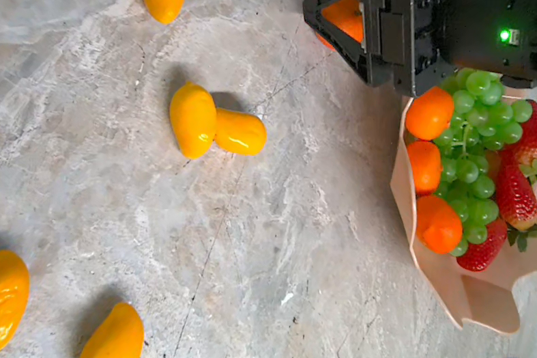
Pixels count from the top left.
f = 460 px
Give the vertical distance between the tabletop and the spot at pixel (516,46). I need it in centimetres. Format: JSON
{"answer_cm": 14.6}
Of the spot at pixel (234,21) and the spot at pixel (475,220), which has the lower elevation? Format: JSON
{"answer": "spot at pixel (234,21)"}
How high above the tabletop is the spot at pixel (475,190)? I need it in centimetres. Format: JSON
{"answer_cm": 5.0}
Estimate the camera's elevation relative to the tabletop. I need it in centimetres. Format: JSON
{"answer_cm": 24.1}
